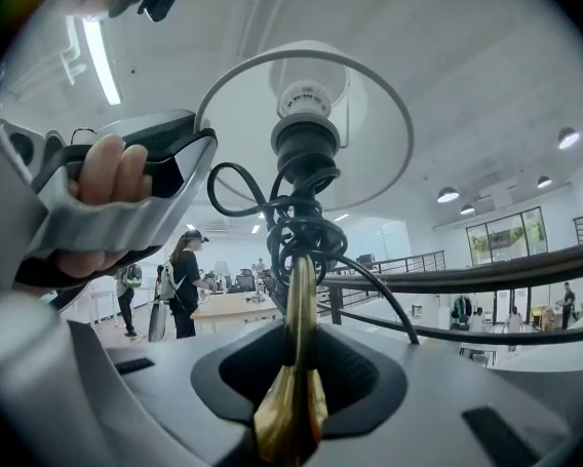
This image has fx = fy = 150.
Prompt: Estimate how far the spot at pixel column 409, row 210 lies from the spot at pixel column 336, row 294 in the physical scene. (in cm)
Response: 410.5cm.

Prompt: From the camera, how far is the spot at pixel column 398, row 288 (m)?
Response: 0.497m.

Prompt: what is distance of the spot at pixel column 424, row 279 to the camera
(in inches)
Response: 16.0in.

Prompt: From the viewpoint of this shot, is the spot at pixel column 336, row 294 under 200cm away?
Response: Yep.

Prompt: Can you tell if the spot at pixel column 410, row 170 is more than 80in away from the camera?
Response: Yep.

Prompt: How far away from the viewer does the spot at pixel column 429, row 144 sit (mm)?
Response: 2272mm.

